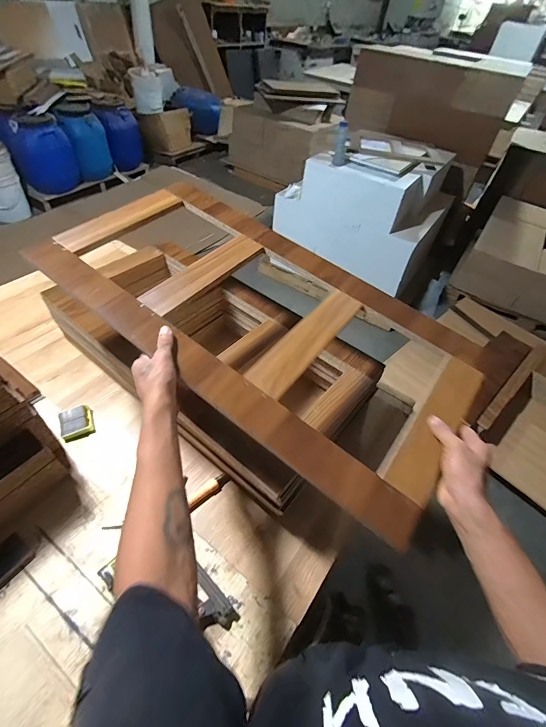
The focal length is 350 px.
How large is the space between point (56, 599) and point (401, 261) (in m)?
2.264

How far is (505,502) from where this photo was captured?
1.646m

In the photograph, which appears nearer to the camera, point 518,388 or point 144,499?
point 144,499

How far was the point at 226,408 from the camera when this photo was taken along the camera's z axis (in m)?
0.482

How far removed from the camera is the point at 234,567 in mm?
626

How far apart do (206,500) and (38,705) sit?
0.351 meters

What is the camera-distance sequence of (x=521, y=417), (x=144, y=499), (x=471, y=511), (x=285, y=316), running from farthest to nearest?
(x=521, y=417) > (x=285, y=316) > (x=471, y=511) > (x=144, y=499)

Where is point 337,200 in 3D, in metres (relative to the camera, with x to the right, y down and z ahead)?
(0.404, -1.012, 2.145)

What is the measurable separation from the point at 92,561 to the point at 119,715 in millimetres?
493

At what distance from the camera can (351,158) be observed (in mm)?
2093

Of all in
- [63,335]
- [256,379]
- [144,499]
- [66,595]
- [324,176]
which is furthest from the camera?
[324,176]

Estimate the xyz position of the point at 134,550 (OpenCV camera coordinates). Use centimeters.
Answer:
(-13.6, 18.3, 33.7)

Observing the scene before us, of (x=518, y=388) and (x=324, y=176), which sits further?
(x=324, y=176)

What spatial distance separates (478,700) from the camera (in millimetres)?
205

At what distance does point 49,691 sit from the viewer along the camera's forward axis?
0.496m

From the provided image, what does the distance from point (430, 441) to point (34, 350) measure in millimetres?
962

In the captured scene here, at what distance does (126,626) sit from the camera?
266mm

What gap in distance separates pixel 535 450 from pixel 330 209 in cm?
177.4

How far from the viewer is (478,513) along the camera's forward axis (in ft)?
1.346

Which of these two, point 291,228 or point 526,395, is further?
point 291,228

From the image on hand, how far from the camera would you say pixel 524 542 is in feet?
5.198

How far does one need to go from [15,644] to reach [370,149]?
274.4 centimetres

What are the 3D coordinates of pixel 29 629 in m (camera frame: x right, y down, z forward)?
(-0.383, 0.419, 0.542)
